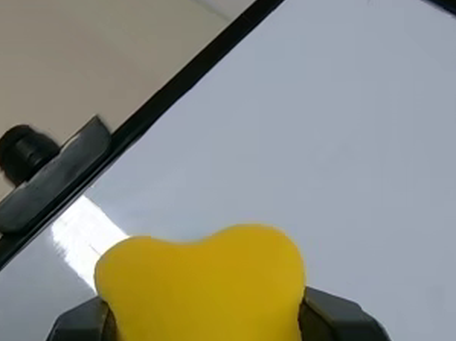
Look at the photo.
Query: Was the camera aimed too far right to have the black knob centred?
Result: yes
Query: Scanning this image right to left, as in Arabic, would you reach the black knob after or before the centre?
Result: after
